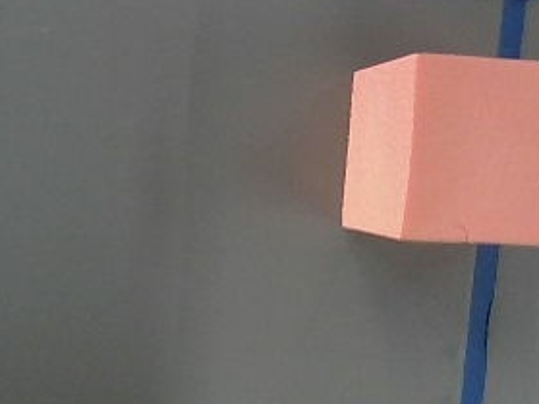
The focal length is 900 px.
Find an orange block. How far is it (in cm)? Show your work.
Position in the image: (462, 142)
Endpoints: (457, 239), (471, 56)
Size in the image = √((471 - 457)² + (239 - 56)²) = 184 px
True size ≈ 5.5 cm
Depth = focal length × true size / size in the image = 900 × 5.5 / 184 = 26.9 cm
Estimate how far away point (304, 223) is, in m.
0.334
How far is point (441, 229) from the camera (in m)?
0.276
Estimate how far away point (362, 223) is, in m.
0.312
